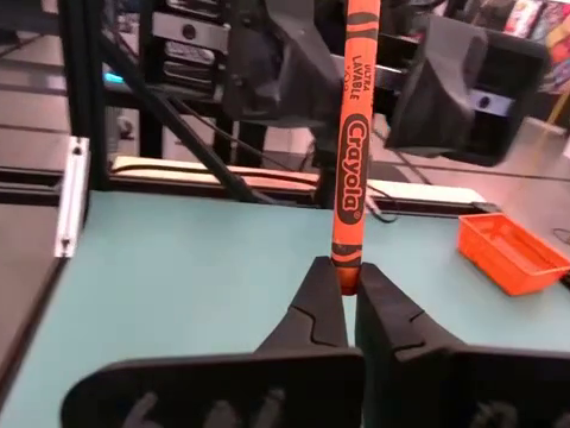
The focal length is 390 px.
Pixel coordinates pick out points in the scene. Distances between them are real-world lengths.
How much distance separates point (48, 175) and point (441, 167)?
3.342 meters

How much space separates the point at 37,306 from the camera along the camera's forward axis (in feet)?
1.322

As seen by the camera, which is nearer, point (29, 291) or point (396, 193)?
point (29, 291)

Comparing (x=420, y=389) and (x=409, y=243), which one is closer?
(x=420, y=389)

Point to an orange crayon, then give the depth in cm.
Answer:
(348, 143), 10.6 cm

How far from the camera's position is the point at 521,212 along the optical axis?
290.1cm

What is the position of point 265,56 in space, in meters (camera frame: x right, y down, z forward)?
(-0.008, -0.069, 0.170)

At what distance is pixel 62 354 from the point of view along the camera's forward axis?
1.179ft

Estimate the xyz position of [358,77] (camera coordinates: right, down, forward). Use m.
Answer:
(0.020, -0.038, 0.106)

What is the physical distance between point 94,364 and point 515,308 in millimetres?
536

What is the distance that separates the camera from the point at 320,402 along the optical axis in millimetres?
38

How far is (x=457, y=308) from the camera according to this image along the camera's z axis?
511 millimetres

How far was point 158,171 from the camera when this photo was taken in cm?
64.5

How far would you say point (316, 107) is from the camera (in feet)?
0.478

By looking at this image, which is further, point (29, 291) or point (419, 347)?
point (29, 291)

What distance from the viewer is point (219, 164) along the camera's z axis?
569 mm

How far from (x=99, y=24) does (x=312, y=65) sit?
413 millimetres

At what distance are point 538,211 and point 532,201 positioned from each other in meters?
0.182
